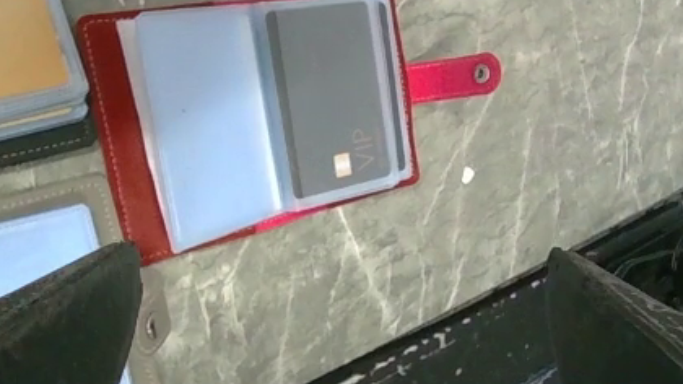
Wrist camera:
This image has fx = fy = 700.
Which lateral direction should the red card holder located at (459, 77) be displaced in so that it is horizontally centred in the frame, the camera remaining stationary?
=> left
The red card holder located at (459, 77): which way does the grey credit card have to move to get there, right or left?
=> right
